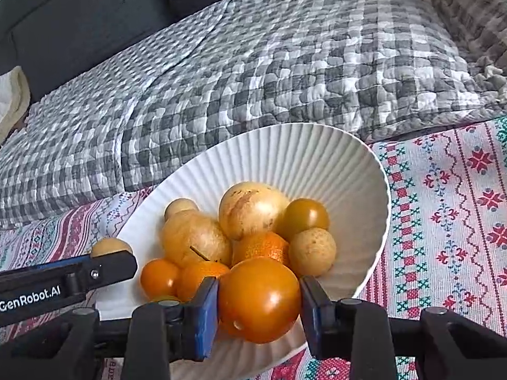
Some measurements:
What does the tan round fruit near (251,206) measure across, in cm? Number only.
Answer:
4
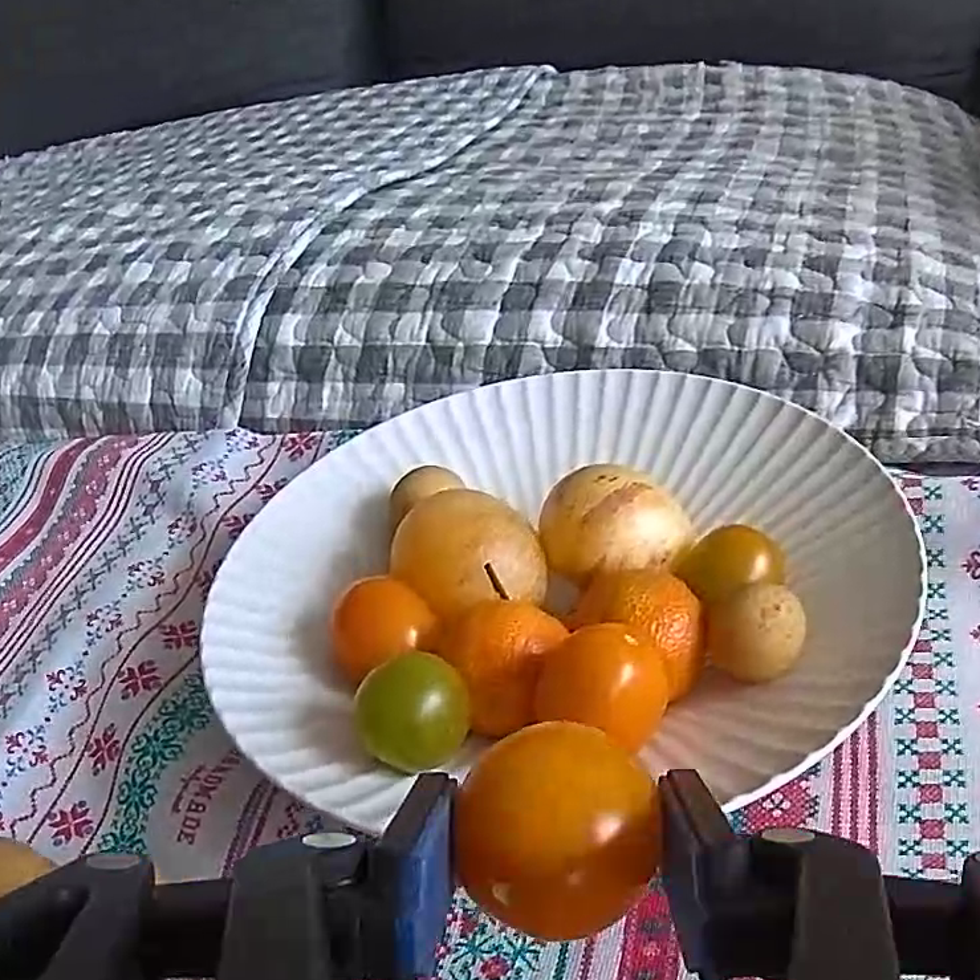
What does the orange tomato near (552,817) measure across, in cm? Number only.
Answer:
3
